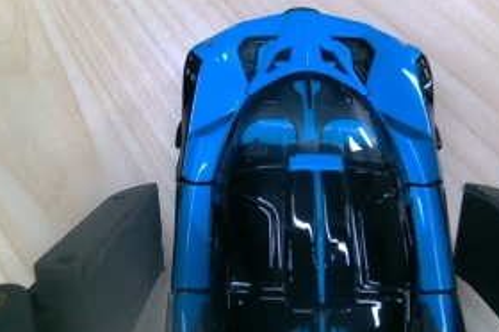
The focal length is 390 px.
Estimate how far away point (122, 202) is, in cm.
8.1
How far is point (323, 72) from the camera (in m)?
0.083
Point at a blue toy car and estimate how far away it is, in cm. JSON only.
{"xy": [314, 309], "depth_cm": 6.8}
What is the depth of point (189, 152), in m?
0.080
